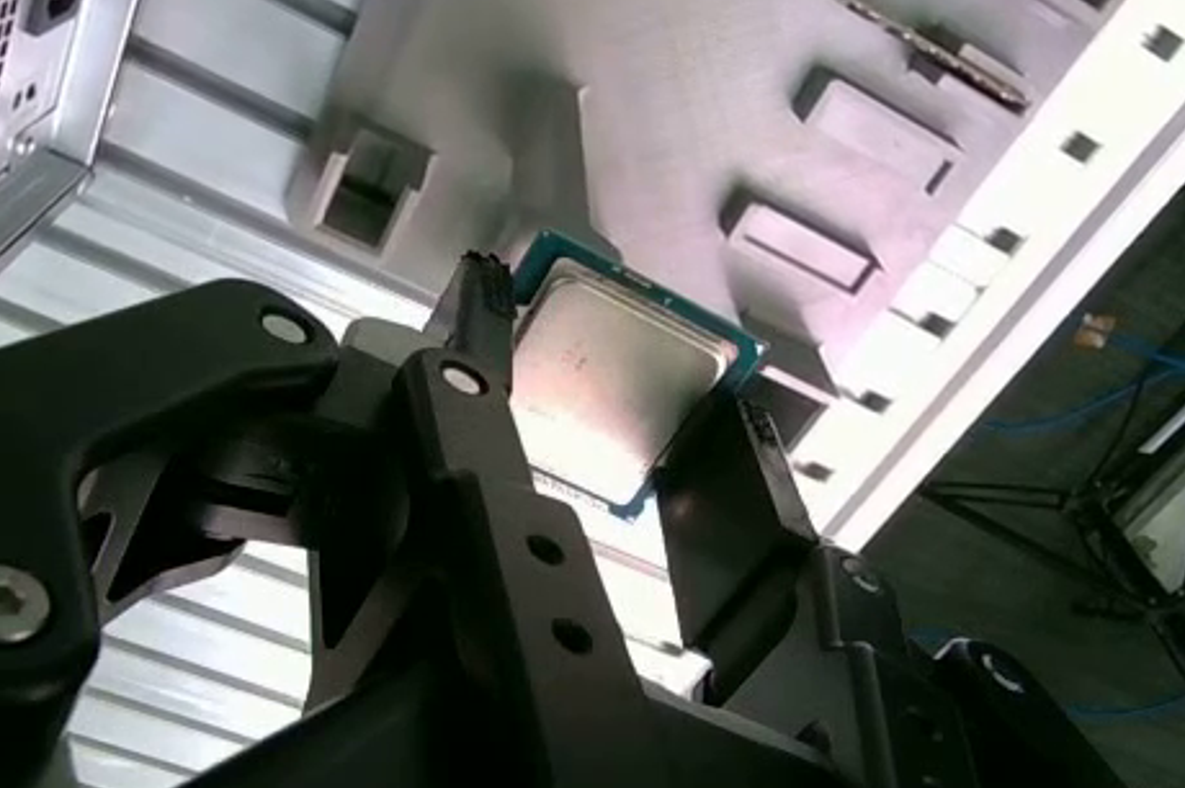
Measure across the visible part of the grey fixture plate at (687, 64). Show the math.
Actual span ≈ 22.4 cm
Edge pixels: (368, 3), (1018, 128)
Span in pixels = √((1018 − 368)² + (128 − 3)²) = 662 px
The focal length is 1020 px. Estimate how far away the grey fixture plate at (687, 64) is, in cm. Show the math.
Distance from the camera = focal length × actual span / span in pixels = 1020 × 22.4 / 662 = 34.5 cm
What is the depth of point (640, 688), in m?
0.080
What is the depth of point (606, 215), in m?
0.368
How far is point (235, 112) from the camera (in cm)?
35.3
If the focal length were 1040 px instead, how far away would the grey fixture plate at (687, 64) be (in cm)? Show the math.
Distance from the camera = focal length × actual span / span in pixels = 1040 × 22.4 / 662 = 35.2 cm
